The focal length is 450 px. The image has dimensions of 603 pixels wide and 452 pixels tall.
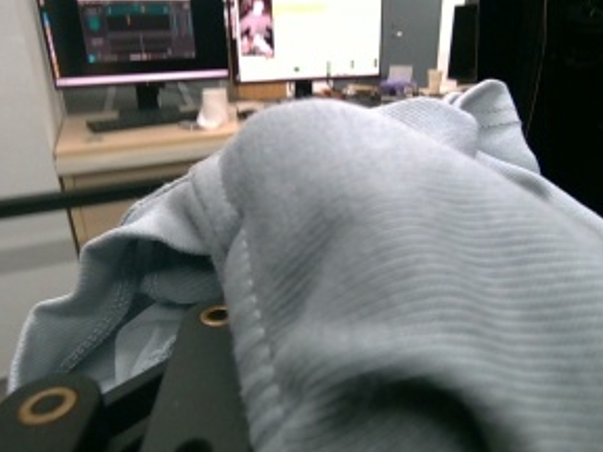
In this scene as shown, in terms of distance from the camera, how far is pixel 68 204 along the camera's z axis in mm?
969

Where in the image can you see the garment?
(426, 281)

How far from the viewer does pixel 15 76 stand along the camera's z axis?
1096 mm

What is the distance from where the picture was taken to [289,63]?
5.702ft

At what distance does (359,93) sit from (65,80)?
1098 millimetres

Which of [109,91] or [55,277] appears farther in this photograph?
[109,91]

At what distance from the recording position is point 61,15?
1439 mm

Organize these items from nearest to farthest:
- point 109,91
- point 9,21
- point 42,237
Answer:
1. point 9,21
2. point 42,237
3. point 109,91

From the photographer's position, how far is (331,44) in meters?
1.760

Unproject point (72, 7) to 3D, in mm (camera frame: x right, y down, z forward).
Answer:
(-742, -710, 1444)

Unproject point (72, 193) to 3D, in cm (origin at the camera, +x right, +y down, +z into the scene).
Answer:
(-49.2, -7.0, 96.9)

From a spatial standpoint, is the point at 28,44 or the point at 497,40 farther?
the point at 497,40

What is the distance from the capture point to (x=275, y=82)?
1.751 metres

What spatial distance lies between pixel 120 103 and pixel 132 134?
1.632ft

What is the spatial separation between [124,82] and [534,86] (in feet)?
4.474

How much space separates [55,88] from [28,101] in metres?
0.440

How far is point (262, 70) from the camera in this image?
1.716 m

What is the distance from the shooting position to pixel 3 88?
1.094m
